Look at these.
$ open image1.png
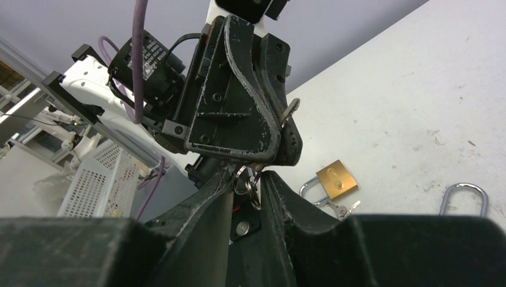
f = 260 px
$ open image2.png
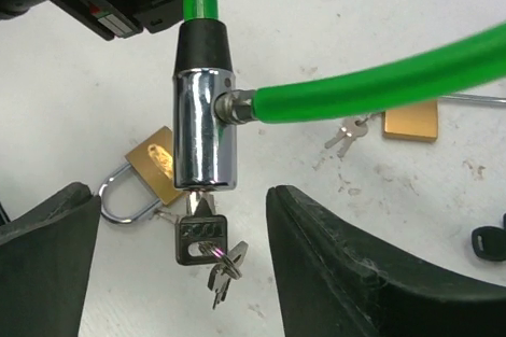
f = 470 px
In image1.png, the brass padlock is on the right.
